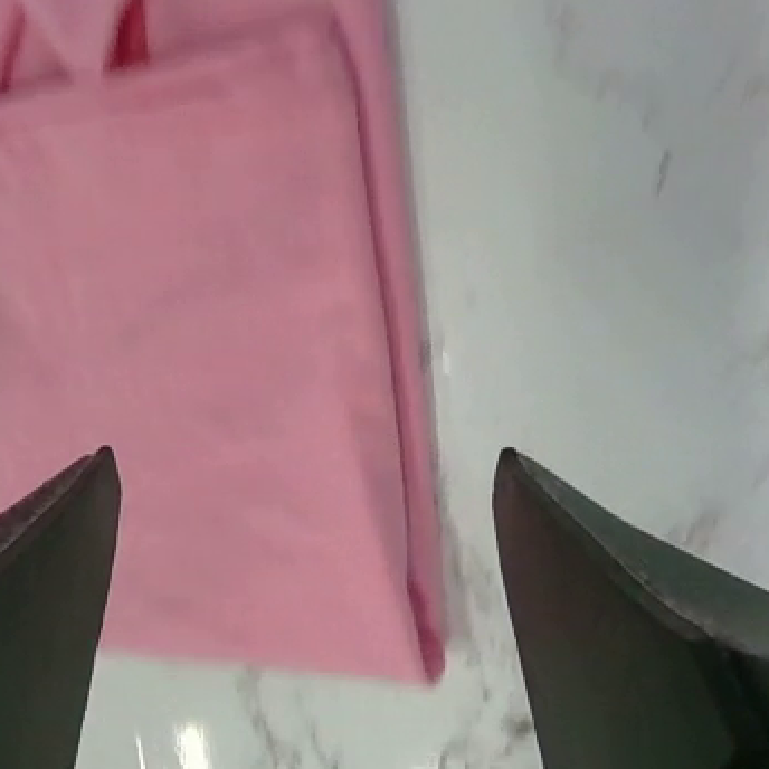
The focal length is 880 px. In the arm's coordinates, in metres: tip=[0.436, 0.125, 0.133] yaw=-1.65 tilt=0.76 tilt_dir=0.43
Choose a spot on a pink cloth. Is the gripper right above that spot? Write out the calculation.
Pink cloth: pixel (153, 262)
Going straight down, the gripper lands at: (482, 342)
Gap right in the image ≈ -0.112 m
Gap up in the image ≈ 0.019 m
Image right, in the arm's axes = (cos(yaw), sin(yaw)) = (cos(-1.65), sin(-1.65)) = (-0.079, -0.997)
Image up, in the arm's axes = (-sin(yaw), cos(yaw)) = (0.997, -0.079)
Move = gap right × image right + gap up × image up = -0.112 × (-0.079, -0.997) + 0.019 × (0.997, -0.079) = (0.028, 0.110) m
New position = tip + move = (0.436, 0.125) + (0.028, 0.110) = (0.464, 0.235) m
Distance to move = √(0.028² + 0.110²) = 0.114 m
Lined up (within 0.02 m)? 0.114 ≥ 0.02, so no
